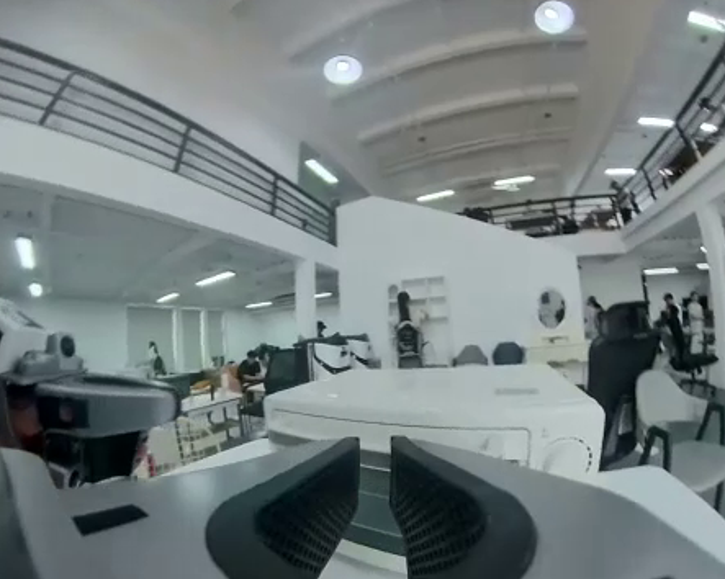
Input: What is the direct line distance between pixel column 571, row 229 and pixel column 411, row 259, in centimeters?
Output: Around 342 centimeters, point to point.
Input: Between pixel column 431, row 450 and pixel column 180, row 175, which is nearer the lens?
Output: Pixel column 431, row 450 sits closer.
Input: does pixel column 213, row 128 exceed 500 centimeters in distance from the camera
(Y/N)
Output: N
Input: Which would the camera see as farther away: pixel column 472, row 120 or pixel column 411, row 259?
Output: Probably pixel column 472, row 120.
